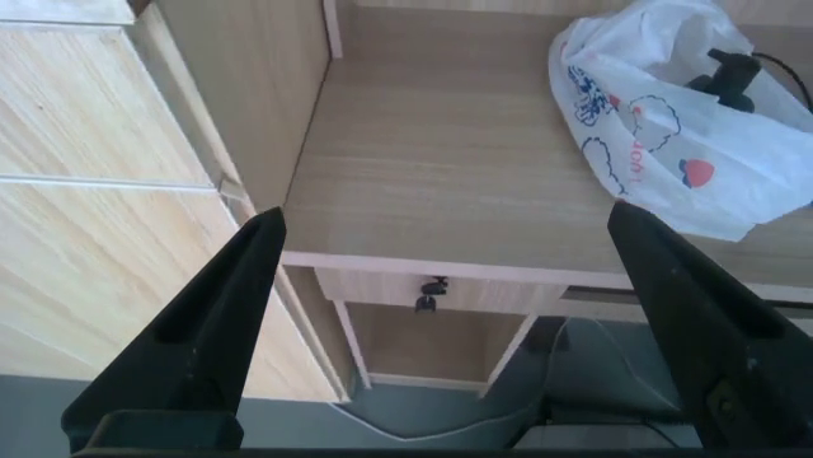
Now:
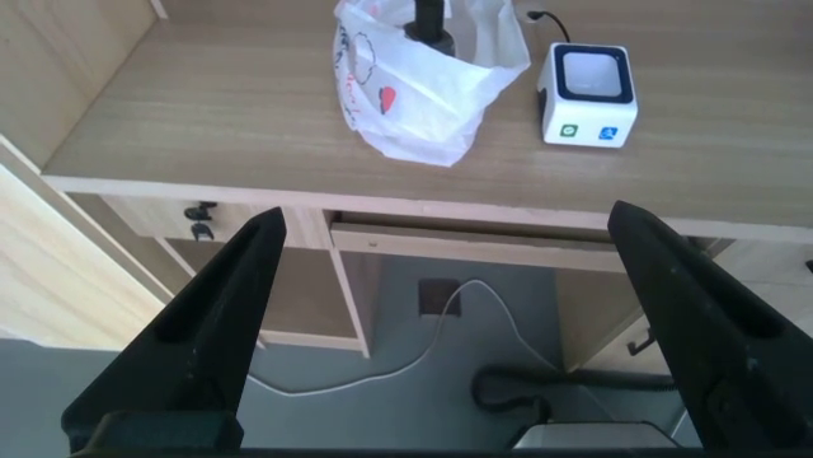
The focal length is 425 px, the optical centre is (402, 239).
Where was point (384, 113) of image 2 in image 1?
[692, 188]
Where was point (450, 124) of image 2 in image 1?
[785, 204]
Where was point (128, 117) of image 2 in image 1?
[344, 177]
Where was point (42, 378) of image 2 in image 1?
hidden
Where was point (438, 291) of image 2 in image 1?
[544, 326]
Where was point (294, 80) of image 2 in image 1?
[510, 132]
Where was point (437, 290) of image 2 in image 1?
[543, 324]
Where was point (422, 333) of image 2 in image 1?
[534, 372]
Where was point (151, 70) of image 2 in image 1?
[346, 119]
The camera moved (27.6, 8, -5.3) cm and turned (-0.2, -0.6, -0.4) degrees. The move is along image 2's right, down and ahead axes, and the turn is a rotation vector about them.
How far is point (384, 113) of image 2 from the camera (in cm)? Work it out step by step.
Match in image 1: (692, 188)
Lens distortion: small
With the camera's turn undone = (692, 188) rotated by (0.2, 0.6, 0.4) degrees = (699, 188)
Shift in x = 699 - 384 = 315 px
Pixels from centre = 699 - 402 = 297 px
Depth = (focal length * move right - pixels from centre * move ahead) / shift = (425 * 27.6 - 297 * (-5.3)) / 315 = (11730 - (-1574.1)) / 315 = 13304.1 / 315 = 42.2 cm
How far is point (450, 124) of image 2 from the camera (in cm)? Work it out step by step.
Match in image 1: (785, 204)
Lens distortion: small
With the camera's turn undone = (785, 204) rotated by (0.2, 0.6, 0.4) degrees = (793, 205)
Shift in x = 793 - 450 = 343 px
Pixels from centre = 793 - 402 = 391 px
Depth = (focal length * move right - pixels from centre * move ahead) / shift = (425 * 27.6 - 391 * (-5.3)) / 343 = (11730 - (-2072.3)) / 343 = 13802.3 / 343 = 40.2 cm
